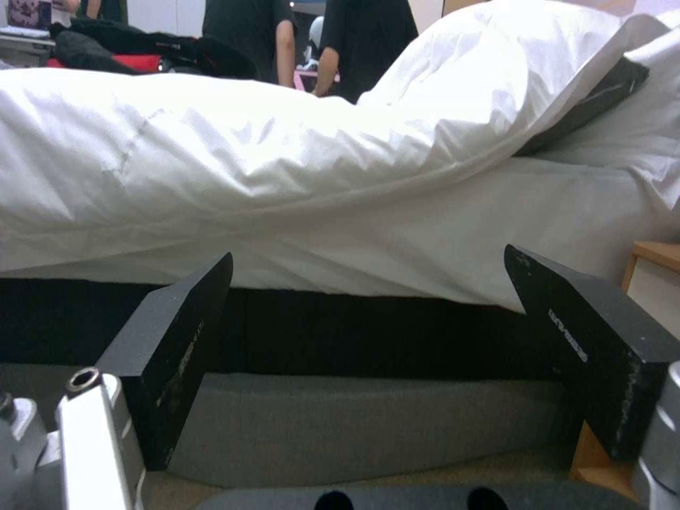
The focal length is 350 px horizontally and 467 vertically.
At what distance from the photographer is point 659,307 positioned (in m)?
0.577

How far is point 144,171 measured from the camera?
425 millimetres

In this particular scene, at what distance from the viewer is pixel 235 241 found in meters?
0.490

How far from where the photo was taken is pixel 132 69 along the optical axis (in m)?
0.692

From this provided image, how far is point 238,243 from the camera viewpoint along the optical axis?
1.608 feet

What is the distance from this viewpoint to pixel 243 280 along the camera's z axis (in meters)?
0.524

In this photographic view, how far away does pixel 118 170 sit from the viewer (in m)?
0.425

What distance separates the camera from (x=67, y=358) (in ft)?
2.055

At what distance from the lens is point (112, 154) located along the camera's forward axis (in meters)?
0.425
